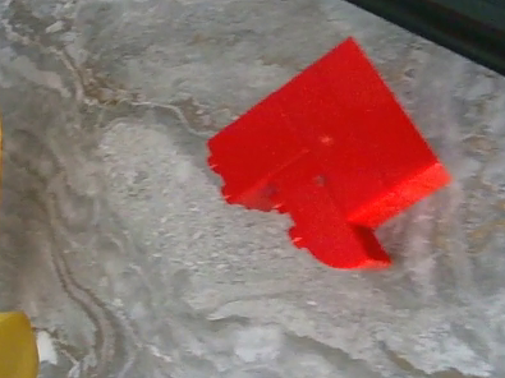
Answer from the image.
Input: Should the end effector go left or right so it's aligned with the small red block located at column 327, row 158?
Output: right
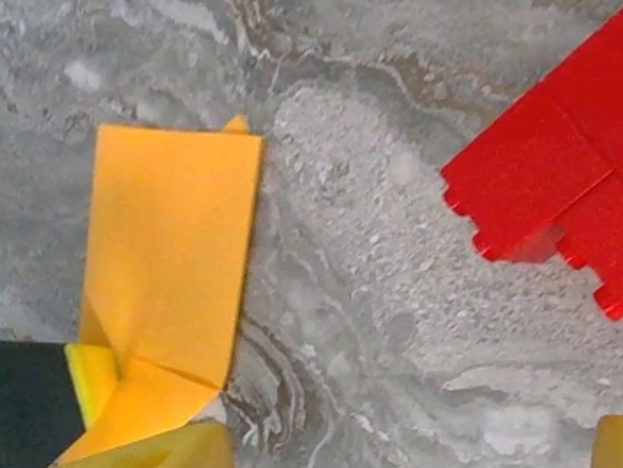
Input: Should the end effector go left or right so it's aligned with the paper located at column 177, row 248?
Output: left
